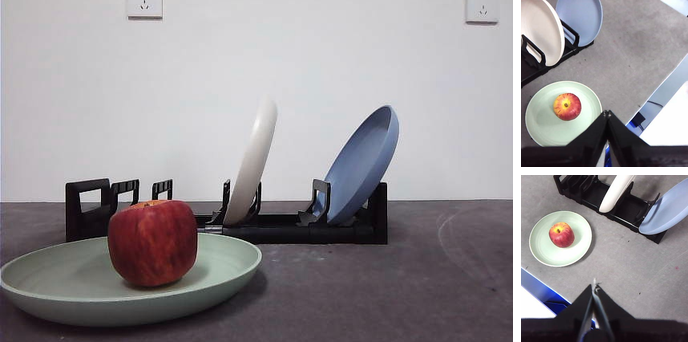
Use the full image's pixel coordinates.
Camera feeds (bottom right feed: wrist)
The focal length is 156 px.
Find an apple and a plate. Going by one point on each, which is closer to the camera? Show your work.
Apple: at (561, 234), depth ~ 44.7 cm
Plate: at (579, 241), depth ~ 50.9 cm
Compare the depths: 44.7 < 50.9
Answer: apple
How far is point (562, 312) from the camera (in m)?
0.08
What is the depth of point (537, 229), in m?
0.52
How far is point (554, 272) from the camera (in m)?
0.48
